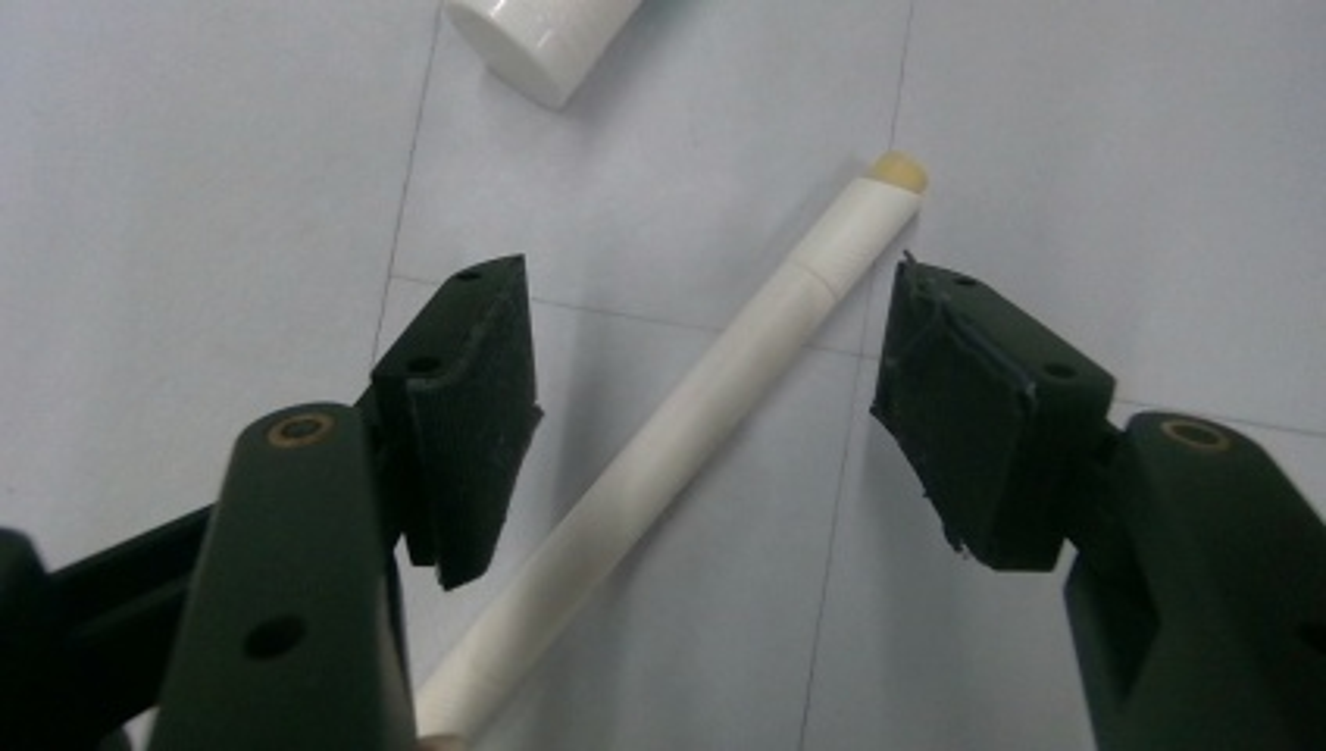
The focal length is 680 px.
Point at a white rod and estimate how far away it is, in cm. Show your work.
Position in the image: (749, 358)
Endpoints: (644, 427), (696, 472)
Size in the image = √((696 − 644)² + (472 − 427)²) = 69 px
Physical size ≈ 1.3 cm
Distance from the camera = focal length × physical size ÷ size in the image = 680 × 1.3 ÷ 69 = 12.8 cm
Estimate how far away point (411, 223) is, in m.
0.133
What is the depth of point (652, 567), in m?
0.130
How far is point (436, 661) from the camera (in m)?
0.129
